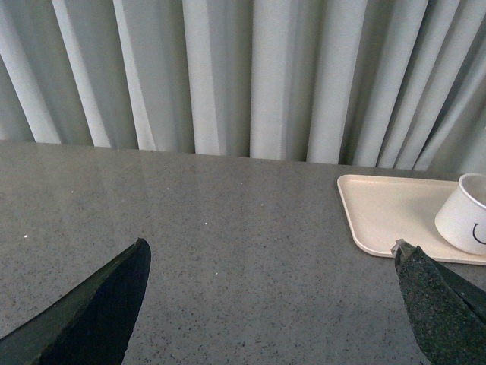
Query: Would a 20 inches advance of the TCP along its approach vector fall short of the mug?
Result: No.
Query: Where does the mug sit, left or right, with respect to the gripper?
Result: Right.
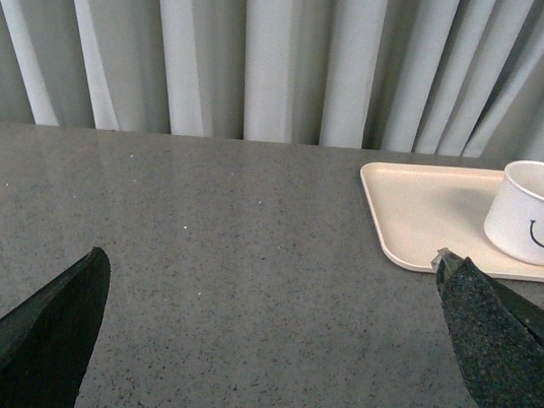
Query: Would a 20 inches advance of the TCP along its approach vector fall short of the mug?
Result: No.
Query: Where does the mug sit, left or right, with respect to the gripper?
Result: Right.
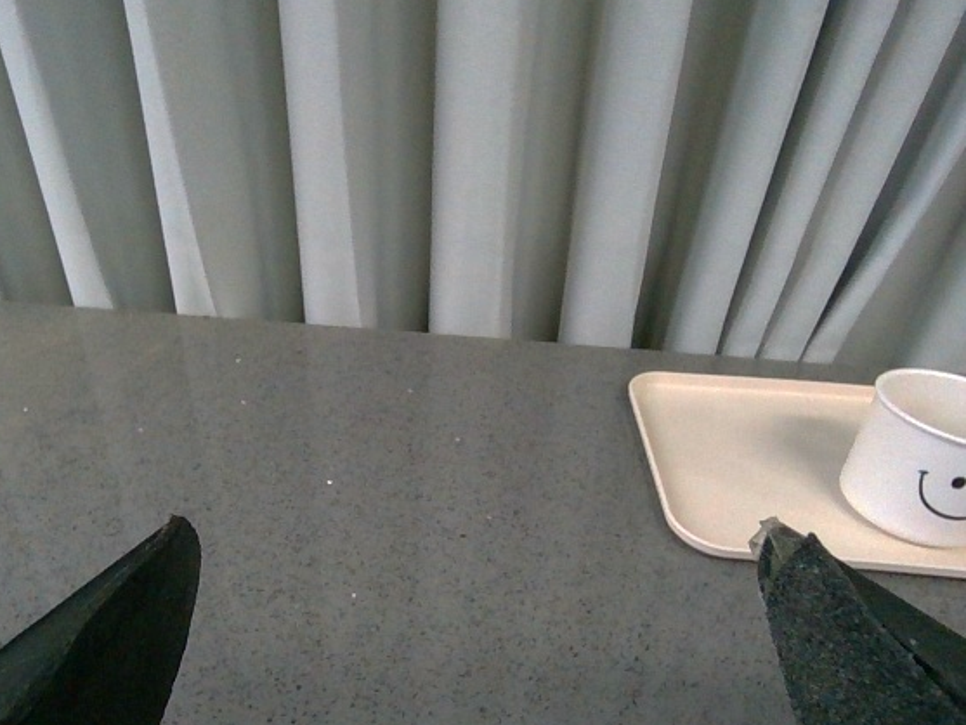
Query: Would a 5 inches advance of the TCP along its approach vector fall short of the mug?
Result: Yes.
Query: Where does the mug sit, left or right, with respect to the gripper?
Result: Right.
